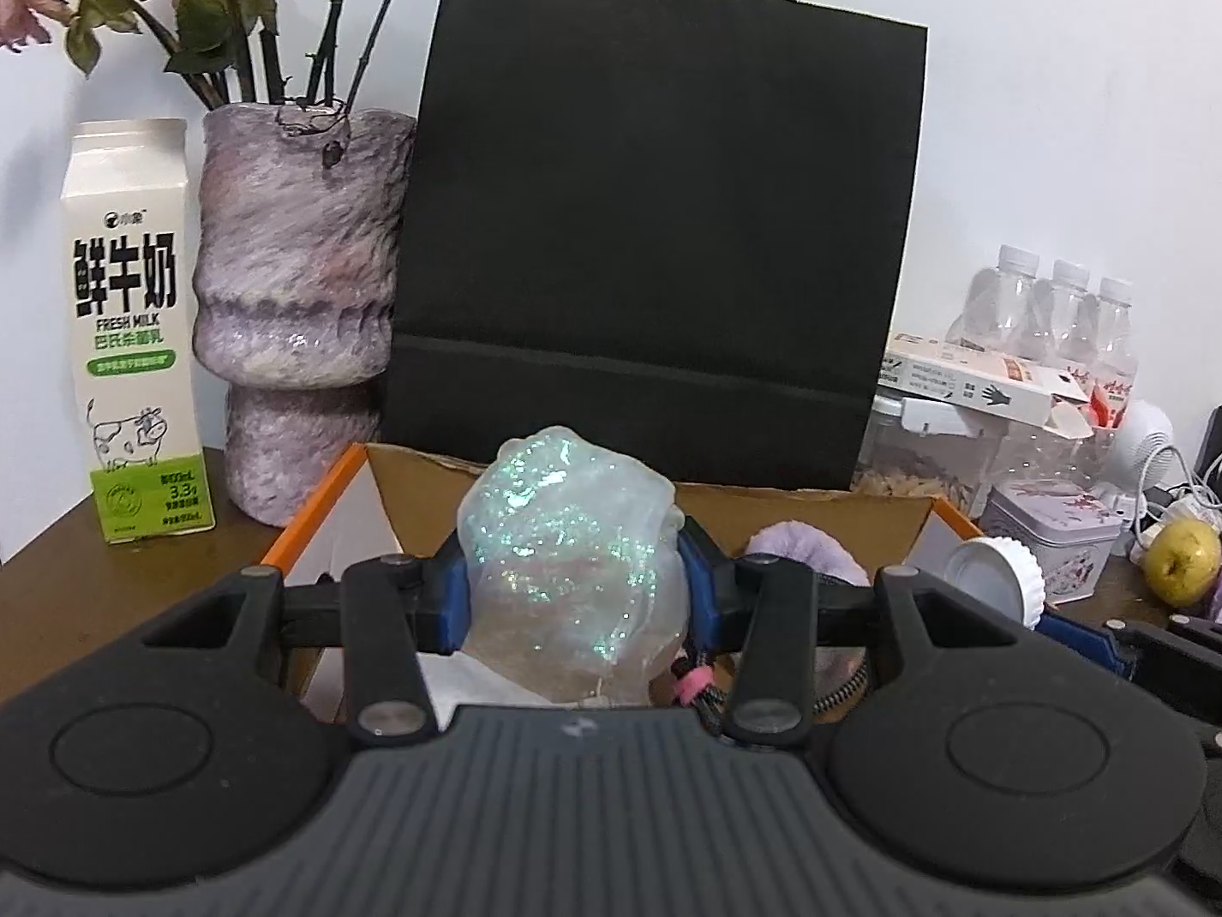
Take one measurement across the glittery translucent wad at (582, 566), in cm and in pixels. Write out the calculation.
Actual span ~ 4.1 cm
Edge pixels: (471, 573), (679, 560)
Apparent span = sqrt((679 - 471)**2 + (573 - 560)**2) = 208 px
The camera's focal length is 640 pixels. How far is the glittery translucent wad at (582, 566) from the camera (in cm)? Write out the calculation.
Depth = focal length * actual span / apparent span = 640 * 4.1 / 208 = 12.6 cm
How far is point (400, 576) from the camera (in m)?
0.10
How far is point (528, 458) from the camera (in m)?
0.13
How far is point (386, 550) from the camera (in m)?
0.31
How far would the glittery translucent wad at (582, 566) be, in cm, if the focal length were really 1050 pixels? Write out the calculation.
Depth = focal length * actual span / apparent span = 1050 * 4.1 / 208 = 20.7 cm
